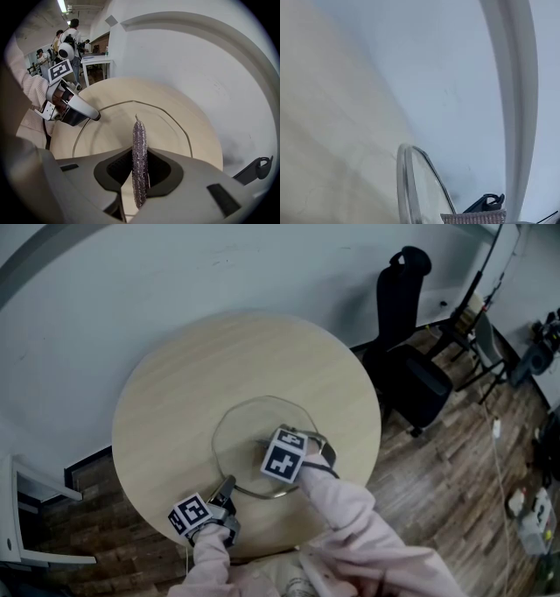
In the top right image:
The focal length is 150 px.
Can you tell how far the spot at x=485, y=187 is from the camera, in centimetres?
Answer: 124.3 centimetres
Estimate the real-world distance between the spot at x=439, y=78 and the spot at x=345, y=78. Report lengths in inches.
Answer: 22.6 inches
